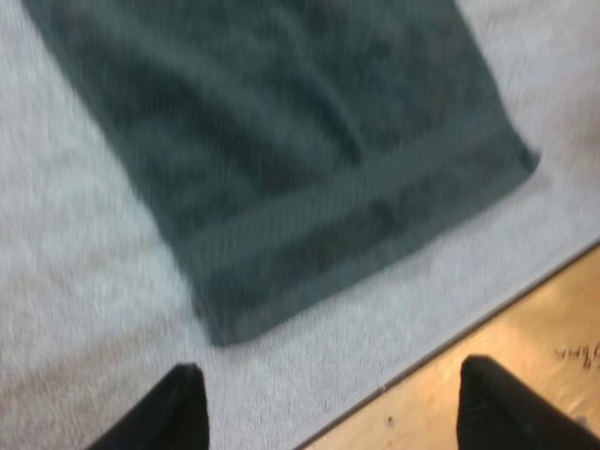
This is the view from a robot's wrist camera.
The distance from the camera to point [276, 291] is 35.3 centimetres.
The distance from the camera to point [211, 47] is 36.2 centimetres.
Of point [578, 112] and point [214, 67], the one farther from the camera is point [578, 112].
